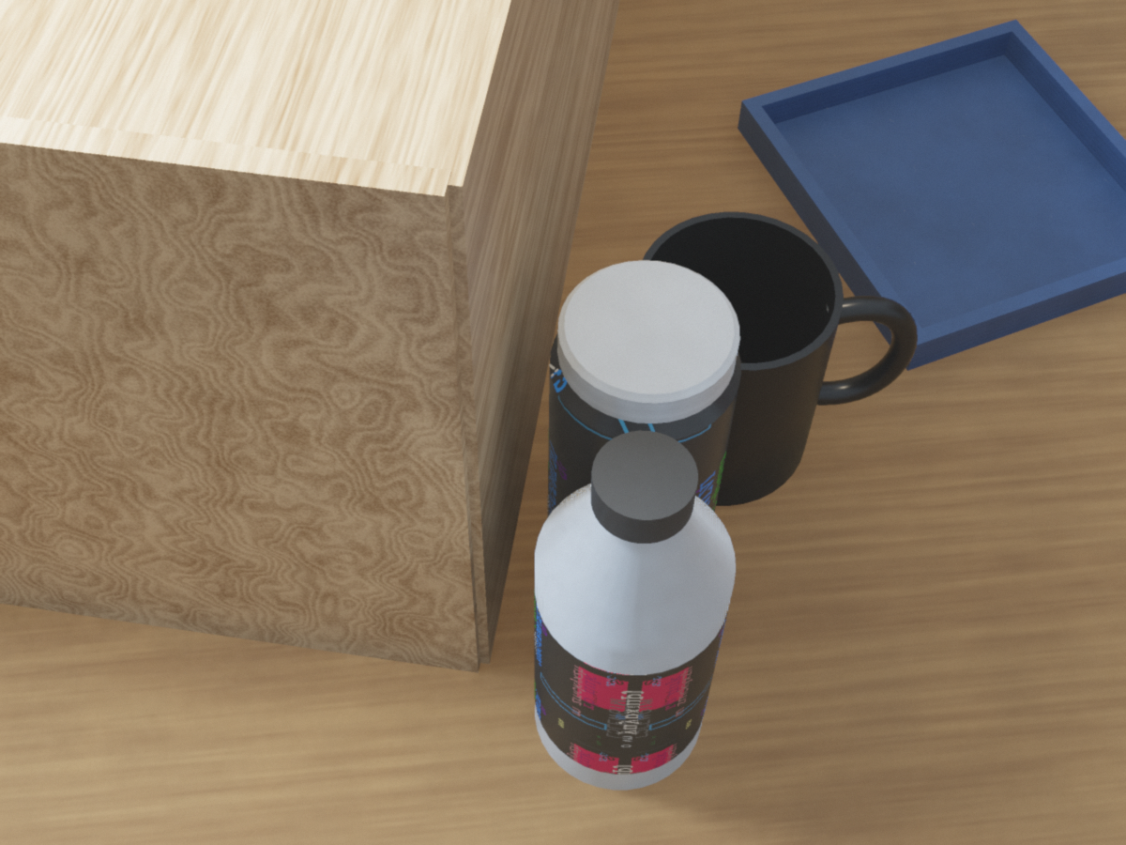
### Tell me how far into the scene the tray at pixel (954, 185) sits, measured from the camera. Answer in a sentence.
The estimated depth of the tray at pixel (954, 185) from the camera is 69.7cm.

### The point at (1038, 122) — depth? Answer in a sentence.
Along the camera's viewing axis, the point at (1038, 122) is 72.3cm out.

### Please report the distance between the lens and the bottle at pixel (629, 615). Answer in a sentence.
The z-distance from the camera to the bottle at pixel (629, 615) is 43.0cm.

### Which is further into the scene, the point at (710, 646) or the point at (898, 179)? Answer in a sentence.
As for the point at (710, 646) and the point at (898, 179), the farther away is the point at (898, 179).

### Estimate the camera's range to the point at (718, 453). Answer in a sentence.
From the lens, the point at (718, 453) is about 49.5cm away.

### The point at (964, 668) and the point at (359, 528): which is further from the camera? Answer in a sentence.
Of the point at (964, 668) and the point at (359, 528), the one with the larger depth is the point at (964, 668).

